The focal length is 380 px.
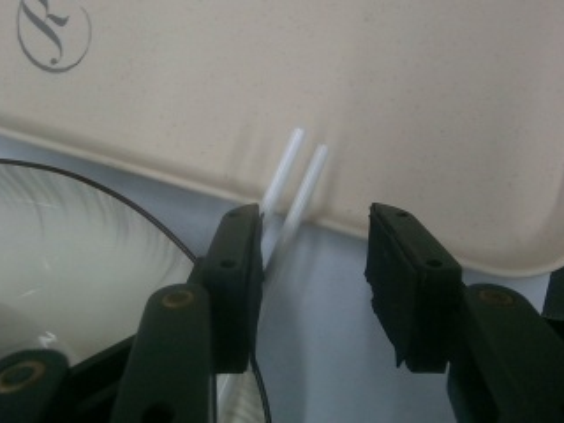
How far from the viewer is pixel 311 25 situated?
0.495 feet

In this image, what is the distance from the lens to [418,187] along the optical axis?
0.482ft

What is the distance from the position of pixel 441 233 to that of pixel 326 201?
4.5cm

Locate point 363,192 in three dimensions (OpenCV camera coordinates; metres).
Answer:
(0.031, -0.007, 0.146)

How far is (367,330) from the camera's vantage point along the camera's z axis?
0.145 m

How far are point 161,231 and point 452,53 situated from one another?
12.9 cm

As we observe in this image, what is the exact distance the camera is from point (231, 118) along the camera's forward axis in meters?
0.148

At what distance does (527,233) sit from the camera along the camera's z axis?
14.6cm

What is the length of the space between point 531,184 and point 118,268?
0.518 feet

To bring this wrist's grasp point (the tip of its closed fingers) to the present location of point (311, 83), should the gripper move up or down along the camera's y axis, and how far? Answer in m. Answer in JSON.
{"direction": "up", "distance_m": 0.057}

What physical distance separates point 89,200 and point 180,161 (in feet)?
0.119

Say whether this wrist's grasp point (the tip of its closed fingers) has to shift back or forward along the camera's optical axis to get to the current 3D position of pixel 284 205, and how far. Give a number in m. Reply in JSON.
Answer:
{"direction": "forward", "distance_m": 0.032}

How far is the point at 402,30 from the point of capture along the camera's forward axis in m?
0.151

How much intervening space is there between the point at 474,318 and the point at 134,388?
0.177ft

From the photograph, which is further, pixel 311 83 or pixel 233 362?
pixel 311 83

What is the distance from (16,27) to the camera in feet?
0.492

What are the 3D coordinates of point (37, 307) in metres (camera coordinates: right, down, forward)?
(-0.093, 0.037, 0.144)

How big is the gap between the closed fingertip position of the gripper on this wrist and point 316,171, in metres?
0.039

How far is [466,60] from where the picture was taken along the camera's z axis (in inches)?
5.90

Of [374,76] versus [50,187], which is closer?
[50,187]

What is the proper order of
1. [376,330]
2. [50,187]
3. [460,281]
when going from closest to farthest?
[460,281]
[50,187]
[376,330]

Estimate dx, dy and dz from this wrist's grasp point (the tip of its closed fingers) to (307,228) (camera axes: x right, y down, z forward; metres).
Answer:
(0.001, -0.001, 0.033)

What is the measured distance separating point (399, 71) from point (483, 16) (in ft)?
0.134

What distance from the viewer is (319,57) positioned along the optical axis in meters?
0.150

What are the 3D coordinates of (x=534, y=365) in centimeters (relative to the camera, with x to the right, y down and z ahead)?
(3.6, 2.2, 5.4)

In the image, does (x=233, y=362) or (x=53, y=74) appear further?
(x=53, y=74)

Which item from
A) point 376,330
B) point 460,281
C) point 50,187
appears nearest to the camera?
point 460,281
